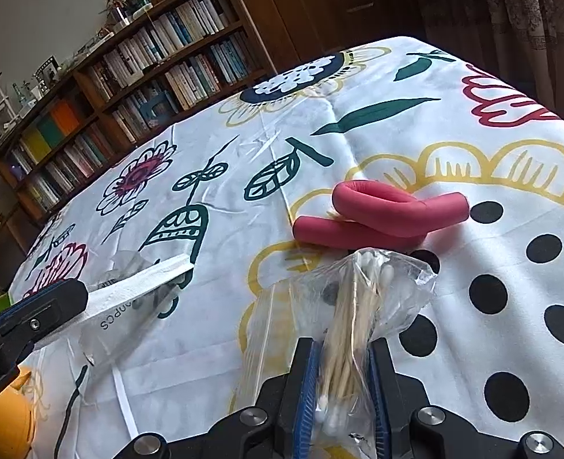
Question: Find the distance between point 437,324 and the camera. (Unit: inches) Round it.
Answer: The camera is 5 in from point 437,324.

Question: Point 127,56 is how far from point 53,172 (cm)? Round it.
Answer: About 78 cm.

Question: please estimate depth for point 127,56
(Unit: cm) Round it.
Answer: Estimated at 142 cm.

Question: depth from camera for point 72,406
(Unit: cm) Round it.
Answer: 20 cm from the camera.

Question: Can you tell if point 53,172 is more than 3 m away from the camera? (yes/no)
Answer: No

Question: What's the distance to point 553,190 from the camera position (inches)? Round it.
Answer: I'd say 6 in.

